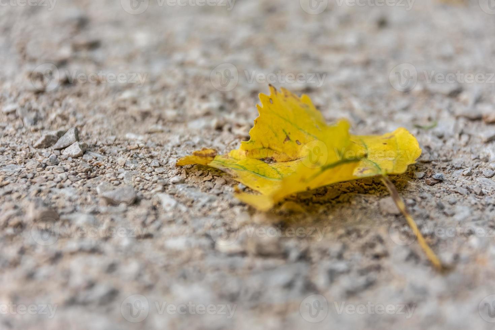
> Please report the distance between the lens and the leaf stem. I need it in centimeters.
It's roughly 14 centimeters from the lens.
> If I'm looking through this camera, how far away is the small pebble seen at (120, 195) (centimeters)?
Looks like 15 centimeters.
